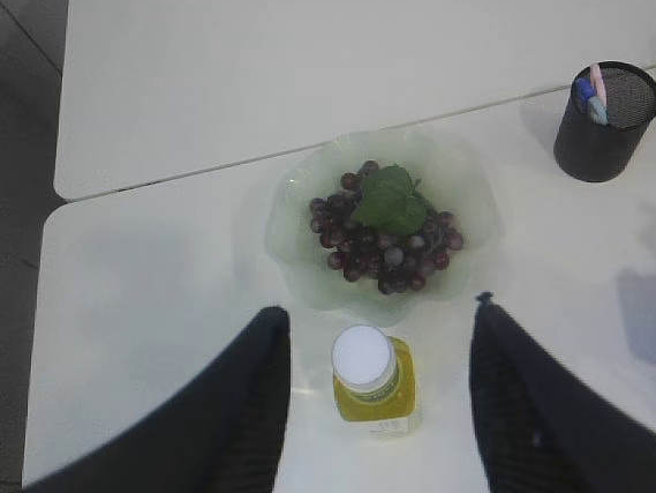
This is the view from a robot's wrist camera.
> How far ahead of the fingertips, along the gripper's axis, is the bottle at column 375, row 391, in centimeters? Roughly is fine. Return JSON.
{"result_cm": 19}
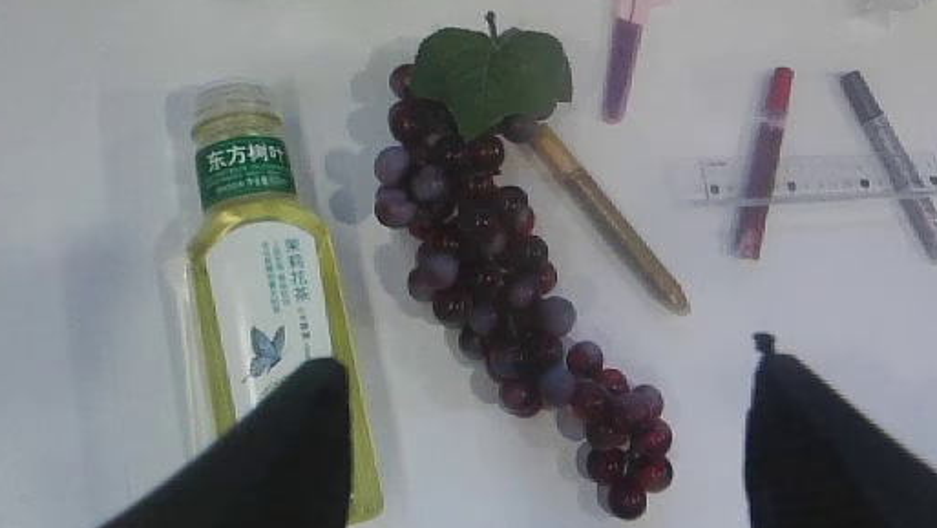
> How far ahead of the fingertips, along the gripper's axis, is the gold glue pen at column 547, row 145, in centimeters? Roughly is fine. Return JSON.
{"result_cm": 36}
